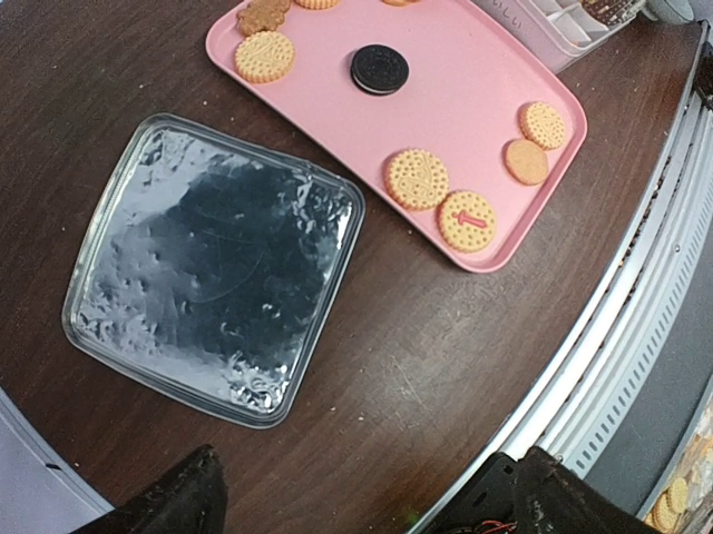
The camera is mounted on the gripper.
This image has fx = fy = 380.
- Suppose I mirror this picture across its horizontal axis. Would the pink tray at pixel (474, 77) then appear on the left or right?
- Right
- Were the photo printed and hung upside down on a wall, which of the black sandwich cookie at pixel (380, 69) or the pink arrow at pixel (464, 217) would be seen nearer the ceiling?
- The pink arrow
